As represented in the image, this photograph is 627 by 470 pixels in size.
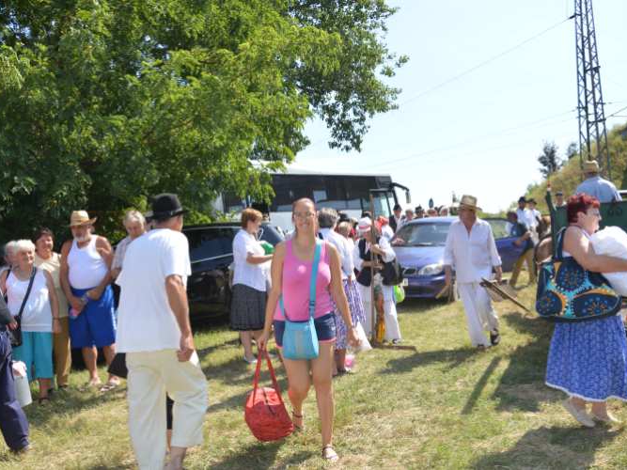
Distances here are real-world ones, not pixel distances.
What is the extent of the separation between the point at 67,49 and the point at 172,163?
197cm

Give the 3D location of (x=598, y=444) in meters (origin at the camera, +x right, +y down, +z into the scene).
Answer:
(1.98, 1.45, 3.97)

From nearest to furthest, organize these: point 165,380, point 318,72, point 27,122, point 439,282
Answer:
point 165,380, point 27,122, point 439,282, point 318,72

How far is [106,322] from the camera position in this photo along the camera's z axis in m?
6.47

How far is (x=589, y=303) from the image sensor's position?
401cm

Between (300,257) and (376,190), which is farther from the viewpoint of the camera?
(376,190)

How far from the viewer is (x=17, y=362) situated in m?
4.96

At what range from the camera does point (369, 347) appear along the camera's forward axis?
264 inches

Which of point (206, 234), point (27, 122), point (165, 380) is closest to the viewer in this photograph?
point (165, 380)

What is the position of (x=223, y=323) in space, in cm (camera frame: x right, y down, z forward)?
(-154, 152, 994)

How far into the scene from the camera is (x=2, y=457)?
459cm

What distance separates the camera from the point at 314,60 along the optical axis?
9307 millimetres

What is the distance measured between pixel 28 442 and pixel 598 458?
426cm

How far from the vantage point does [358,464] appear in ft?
13.1

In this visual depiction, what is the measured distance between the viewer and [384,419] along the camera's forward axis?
4842mm

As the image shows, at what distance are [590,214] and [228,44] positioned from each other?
689cm

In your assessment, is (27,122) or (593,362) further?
(27,122)

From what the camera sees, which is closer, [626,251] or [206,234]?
[626,251]

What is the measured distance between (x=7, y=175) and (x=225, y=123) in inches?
103

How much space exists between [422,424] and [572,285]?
1631mm

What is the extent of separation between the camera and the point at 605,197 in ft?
22.6

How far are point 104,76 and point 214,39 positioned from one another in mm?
2234

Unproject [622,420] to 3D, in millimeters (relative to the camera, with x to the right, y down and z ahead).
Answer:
(2347, 1409, 4340)
